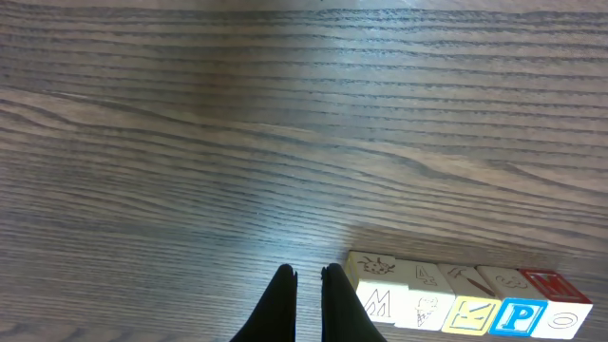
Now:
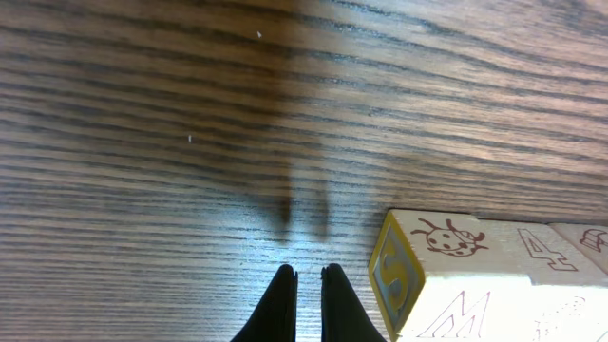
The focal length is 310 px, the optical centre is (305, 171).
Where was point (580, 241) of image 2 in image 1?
[448, 273]
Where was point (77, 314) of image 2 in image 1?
[178, 301]
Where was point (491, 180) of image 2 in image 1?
[400, 238]
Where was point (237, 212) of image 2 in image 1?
[274, 248]
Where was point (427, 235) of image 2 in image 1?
[365, 264]
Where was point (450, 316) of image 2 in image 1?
[373, 303]
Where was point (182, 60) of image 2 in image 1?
[260, 182]
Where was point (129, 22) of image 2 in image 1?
[242, 168]
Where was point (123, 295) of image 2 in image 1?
[206, 291]
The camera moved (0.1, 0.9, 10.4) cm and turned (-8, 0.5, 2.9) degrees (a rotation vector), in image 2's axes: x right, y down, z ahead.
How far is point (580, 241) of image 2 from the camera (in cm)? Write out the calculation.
Match in image 1: (448, 273)
Lens distortion: small
With the camera's turn undone = (448, 273) rotated by (8, -0.5, -2.9) degrees = (444, 220)
Shift in x = 444 − 580 = -136 px
Pixels from centre = 444 − 305 = 139 px
Depth = (focal length × move right − pixels from centre × move ahead) ÷ shift = (310 × 0.1 − 139 × 10.4) ÷ (-136) = (31 − 1445.6) ÷ (-136) = -1414.6 ÷ (-136) = 10.4 cm
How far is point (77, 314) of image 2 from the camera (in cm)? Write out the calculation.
Match in image 1: (178, 301)
Lens distortion: small
With the camera's turn undone = (178, 301) rotated by (8, -0.5, -2.9) degrees = (186, 259)
Shift in x = 186 − 77 = 109 px
Pixels from centre = 186 − 305 = -119 px
Depth = (focal length × move right − pixels from centre × move ahead) ÷ shift = (310 × 0.1 − (-119) × 10.4) ÷ 109 = (31 − (-1237.6)) ÷ 109 = 1268.6 ÷ 109 = 11.6 cm
